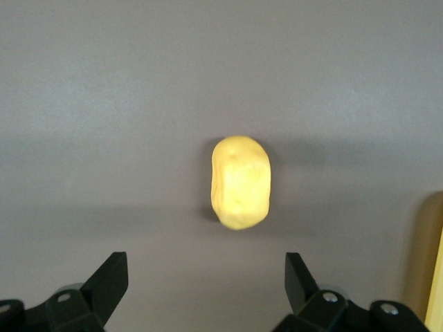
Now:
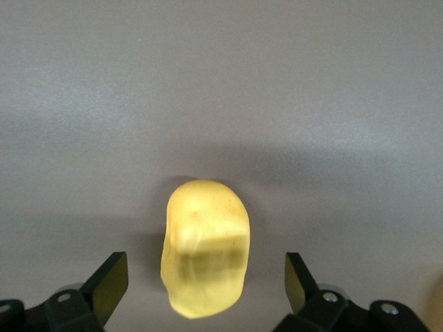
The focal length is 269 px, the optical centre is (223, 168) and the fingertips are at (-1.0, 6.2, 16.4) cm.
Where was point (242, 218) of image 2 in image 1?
[264, 158]
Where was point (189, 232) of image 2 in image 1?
[229, 167]
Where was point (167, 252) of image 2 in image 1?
[215, 186]
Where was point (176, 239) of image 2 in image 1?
[221, 174]
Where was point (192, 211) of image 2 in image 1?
[231, 154]
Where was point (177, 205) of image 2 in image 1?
[220, 151]
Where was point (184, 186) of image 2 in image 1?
[223, 140]
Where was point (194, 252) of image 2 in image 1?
[234, 180]
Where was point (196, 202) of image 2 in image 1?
[232, 148]
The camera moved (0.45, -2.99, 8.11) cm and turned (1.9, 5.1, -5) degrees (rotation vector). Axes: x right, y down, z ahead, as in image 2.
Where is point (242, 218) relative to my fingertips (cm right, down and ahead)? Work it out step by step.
In image 1: (264, 158)
Lens distortion: small
Without the rotation = (264, 158) rotated by (-1.9, -5.1, 5) degrees = (240, 170)
Disparity in y = 170 − 218 = -48 px
Pixels from centre = 170 − 168 = 2 px
Depth = (focal length × move down − pixels from centre × move ahead) ÷ disparity = (269 × (-2.99) − 2 × 8.11) ÷ (-48) = (-804.31 − 16.22) ÷ (-48) = -820.53 ÷ (-48) = 17.1 cm
Right of the camera = (x − centre x) × depth ÷ focal length = (242 − 223) × 17.1 ÷ 269 = 1.2 cm
Down from the camera = (y − centre y) × depth ÷ focal length = (218 − 168) × 17.1 ÷ 269 = 3.2 cm
Offset = (right, down, depth) − fingertips = (1.2, 3.2, 17.1) − (-1.0, 6.2, 16.4) = (2.2, -3.0, 0.7) cm
Would closing now pinch that exact spot? no
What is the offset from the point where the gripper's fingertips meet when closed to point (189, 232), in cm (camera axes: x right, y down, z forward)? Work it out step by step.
In image 1: (229, 167)
Lens distortion: small
Without the rotation = (229, 167) rotated by (-1.9, -5.1, 5) degrees = (205, 175)
Disparity in y = 175 − 232 = -57 px
Pixels from centre = 175 − 168 = 7 px
Depth = (focal length × move down − pixels from centre × move ahead) ÷ disparity = (269 × (-2.99) − 7 × 8.11) ÷ (-57) = (-804.31 − 56.77) ÷ (-57) = -861.08 ÷ (-57) = 15.1 cm
Right of the camera = (x − centre x) × depth ÷ focal length = (189 − 223) × 15.1 ÷ 269 = -1.9 cm
Down from the camera = (y − centre y) × depth ÷ focal length = (232 − 168) × 15.1 ÷ 269 = 3.6 cm
Offset = (right, down, depth) − fingertips = (-1.9, 3.6, 15.1) − (-1.0, 6.2, 16.4) = (-0.9, -2.6, -1.3) cm
Would closing now pinch that exact spot? no
